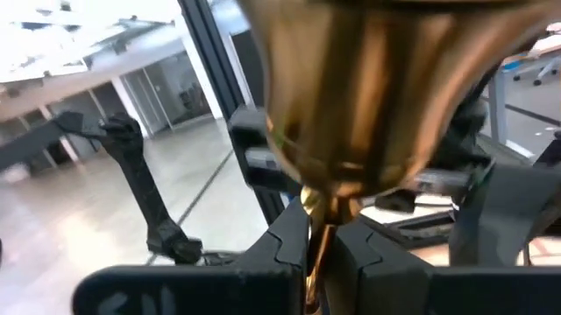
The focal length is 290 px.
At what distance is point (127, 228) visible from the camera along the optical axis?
315.9 centimetres

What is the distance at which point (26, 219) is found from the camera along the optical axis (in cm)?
442.4

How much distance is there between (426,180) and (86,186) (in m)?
6.161

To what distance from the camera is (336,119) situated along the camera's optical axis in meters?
0.061

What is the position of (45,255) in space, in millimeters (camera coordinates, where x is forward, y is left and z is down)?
(3134, 2634, 1074)

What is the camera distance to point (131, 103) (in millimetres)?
5010

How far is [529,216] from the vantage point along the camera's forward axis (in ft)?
0.353

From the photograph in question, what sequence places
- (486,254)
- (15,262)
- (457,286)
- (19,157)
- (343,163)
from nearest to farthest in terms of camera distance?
1. (457,286)
2. (343,163)
3. (486,254)
4. (19,157)
5. (15,262)

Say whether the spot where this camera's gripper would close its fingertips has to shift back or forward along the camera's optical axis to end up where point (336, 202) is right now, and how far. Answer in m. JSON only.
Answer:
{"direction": "back", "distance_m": 0.034}

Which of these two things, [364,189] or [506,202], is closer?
[364,189]

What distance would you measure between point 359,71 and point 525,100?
148.18 inches

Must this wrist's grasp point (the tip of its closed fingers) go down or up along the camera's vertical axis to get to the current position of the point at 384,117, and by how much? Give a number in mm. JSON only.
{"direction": "up", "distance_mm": 27}

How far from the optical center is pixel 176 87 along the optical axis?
5076mm

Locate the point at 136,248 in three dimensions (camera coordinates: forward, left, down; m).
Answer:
(2.703, 1.393, 0.856)

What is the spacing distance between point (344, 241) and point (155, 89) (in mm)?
5575

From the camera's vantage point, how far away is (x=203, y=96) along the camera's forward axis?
204.24 inches

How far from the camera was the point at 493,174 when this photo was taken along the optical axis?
0.113 metres

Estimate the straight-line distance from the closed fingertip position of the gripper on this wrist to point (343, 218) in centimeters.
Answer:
3.1

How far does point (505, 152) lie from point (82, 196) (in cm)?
573.5

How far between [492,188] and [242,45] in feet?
15.230

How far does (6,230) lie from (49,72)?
2521mm

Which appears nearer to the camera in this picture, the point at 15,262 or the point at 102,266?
the point at 102,266

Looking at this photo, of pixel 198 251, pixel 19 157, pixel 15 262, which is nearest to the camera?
pixel 19 157

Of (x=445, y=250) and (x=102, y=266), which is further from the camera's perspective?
(x=102, y=266)

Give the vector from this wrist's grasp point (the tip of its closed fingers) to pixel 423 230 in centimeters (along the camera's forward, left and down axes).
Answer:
(45.0, -26.9, 12.2)

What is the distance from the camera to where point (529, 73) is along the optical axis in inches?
135.09

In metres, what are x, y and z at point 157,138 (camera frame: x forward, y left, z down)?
(5.436, 2.388, -0.398)
